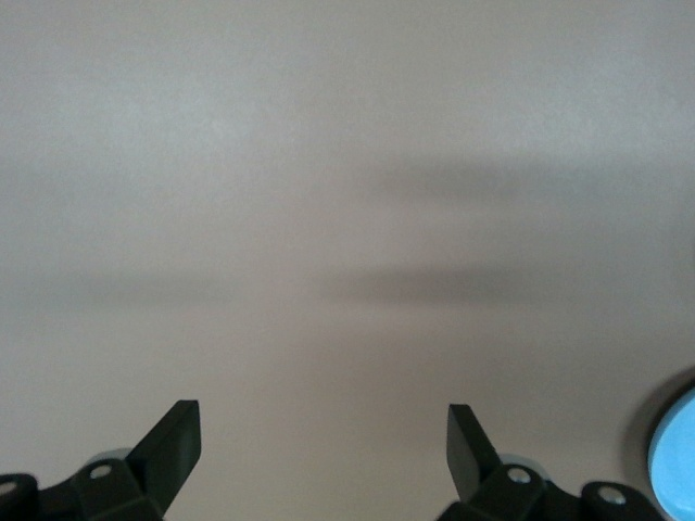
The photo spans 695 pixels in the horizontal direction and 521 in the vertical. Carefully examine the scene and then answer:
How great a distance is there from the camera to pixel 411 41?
332 millimetres

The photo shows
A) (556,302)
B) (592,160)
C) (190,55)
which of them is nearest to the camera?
(190,55)

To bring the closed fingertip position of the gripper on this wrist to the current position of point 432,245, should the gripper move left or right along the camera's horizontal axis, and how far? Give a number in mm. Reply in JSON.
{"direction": "right", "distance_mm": 83}

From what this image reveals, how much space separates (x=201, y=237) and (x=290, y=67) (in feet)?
0.52

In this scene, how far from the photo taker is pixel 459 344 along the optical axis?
39.9 centimetres

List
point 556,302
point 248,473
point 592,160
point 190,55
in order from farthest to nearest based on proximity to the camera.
point 248,473 → point 556,302 → point 592,160 → point 190,55

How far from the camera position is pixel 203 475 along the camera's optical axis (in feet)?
1.40

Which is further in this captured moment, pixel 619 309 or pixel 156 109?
pixel 619 309

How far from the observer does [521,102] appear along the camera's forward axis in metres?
0.35

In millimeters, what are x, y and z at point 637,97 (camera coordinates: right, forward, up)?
(239, 348, 140)

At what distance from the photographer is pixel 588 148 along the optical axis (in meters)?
0.36

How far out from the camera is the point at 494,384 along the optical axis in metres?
0.41

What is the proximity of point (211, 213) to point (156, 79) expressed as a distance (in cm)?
11.3

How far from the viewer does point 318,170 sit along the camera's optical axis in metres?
0.35

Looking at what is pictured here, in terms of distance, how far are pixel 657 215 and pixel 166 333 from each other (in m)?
0.46

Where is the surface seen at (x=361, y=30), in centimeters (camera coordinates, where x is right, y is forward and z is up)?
(0.8, 32.9, 18.5)

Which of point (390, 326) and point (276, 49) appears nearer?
point (276, 49)

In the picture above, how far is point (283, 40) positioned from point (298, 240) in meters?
0.16

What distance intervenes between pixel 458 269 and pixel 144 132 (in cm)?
29.2

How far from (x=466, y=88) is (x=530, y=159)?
0.267 ft

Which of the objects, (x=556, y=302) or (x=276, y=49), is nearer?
(x=276, y=49)

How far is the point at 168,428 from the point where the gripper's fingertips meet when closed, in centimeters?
5.9

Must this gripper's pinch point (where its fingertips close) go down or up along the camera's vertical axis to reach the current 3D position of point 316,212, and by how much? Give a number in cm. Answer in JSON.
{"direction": "up", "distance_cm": 10.8}

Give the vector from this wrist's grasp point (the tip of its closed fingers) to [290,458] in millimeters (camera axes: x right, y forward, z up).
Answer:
(-51, 261, -134)

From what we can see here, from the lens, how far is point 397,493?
17.34 inches

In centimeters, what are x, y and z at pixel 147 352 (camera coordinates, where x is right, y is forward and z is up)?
(-19.1, 39.2, -8.2)

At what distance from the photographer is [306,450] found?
0.42 metres
